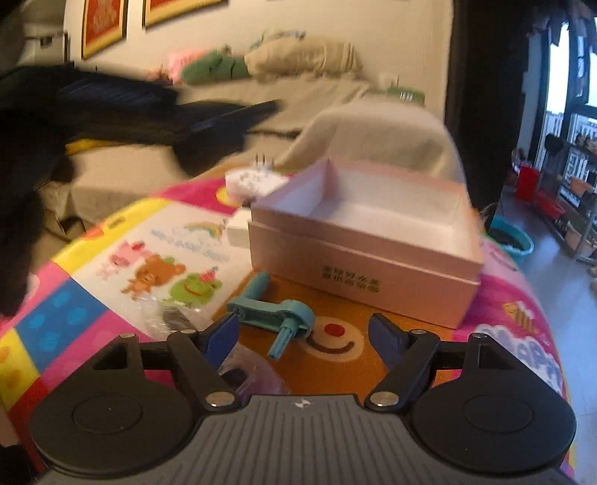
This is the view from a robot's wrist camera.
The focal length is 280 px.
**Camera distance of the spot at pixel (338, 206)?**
15.4 inches.

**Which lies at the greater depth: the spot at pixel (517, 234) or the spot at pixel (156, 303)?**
The spot at pixel (517, 234).

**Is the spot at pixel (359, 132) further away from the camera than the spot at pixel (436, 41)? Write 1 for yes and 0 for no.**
0

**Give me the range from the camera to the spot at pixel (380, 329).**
4.6 inches.

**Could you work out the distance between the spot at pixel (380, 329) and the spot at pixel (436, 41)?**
35.5 inches.

